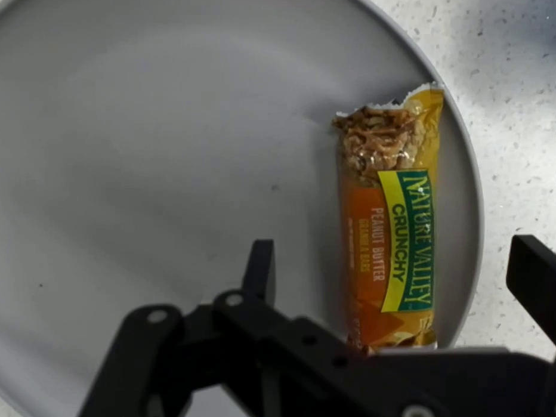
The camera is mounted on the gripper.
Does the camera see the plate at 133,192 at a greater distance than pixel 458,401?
yes
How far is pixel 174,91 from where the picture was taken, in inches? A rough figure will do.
The depth is 8 inches.
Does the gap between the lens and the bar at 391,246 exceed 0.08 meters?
yes
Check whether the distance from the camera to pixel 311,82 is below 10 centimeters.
no
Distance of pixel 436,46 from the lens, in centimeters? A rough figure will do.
About 20 centimeters.
